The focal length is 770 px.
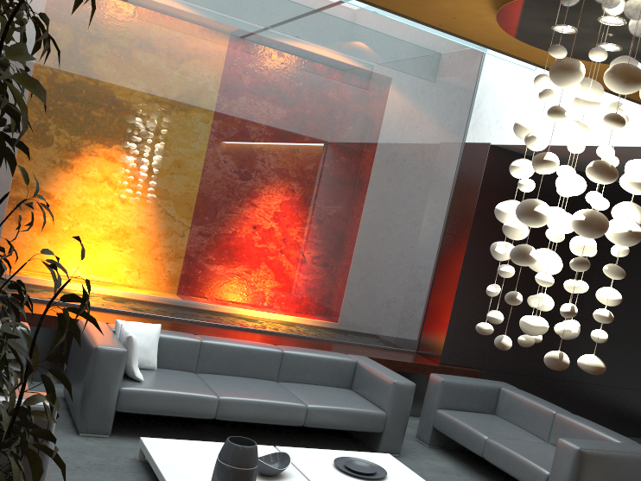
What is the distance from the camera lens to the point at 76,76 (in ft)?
22.1

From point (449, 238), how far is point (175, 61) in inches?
137

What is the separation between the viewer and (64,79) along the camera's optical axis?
264 inches

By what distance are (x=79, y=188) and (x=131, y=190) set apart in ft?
1.51

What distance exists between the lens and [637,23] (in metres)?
3.11

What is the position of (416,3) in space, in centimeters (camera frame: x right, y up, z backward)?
(47, 116, -379)

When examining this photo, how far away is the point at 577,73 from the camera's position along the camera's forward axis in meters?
3.14

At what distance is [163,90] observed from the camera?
708cm

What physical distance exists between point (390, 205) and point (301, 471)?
12.2ft

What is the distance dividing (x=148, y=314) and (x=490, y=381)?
11.0ft

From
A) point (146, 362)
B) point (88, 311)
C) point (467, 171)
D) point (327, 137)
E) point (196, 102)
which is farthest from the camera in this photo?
point (467, 171)

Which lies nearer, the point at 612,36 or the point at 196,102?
the point at 612,36

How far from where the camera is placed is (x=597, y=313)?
3245 mm

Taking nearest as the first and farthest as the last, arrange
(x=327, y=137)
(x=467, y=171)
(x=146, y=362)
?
(x=146, y=362)
(x=327, y=137)
(x=467, y=171)

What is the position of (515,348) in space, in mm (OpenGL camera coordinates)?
(2191, -1215, -8587)

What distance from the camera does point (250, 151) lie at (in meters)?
7.50

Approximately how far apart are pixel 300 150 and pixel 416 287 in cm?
207

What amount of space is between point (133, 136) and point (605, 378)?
619cm

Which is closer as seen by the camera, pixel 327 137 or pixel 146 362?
pixel 146 362

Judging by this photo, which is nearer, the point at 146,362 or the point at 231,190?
the point at 146,362

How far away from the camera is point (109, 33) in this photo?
682cm

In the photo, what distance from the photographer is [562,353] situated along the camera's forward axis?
10.3ft

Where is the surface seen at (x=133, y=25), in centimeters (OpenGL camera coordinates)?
(-167, 192, -690)
